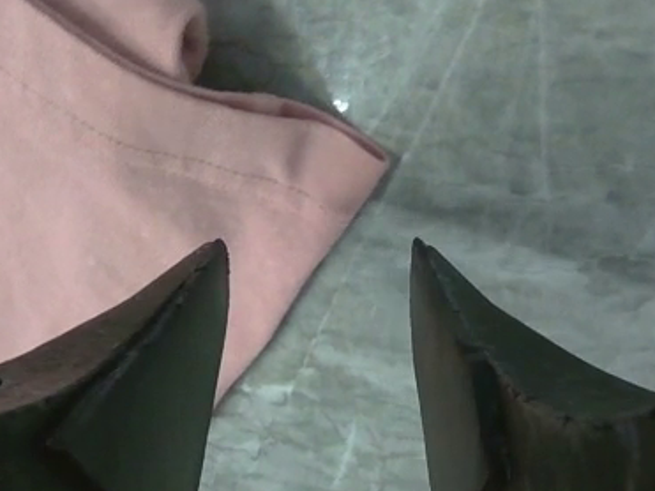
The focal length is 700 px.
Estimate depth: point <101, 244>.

7.4 inches

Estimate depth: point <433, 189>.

6.3 inches

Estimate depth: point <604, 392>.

2.9 inches

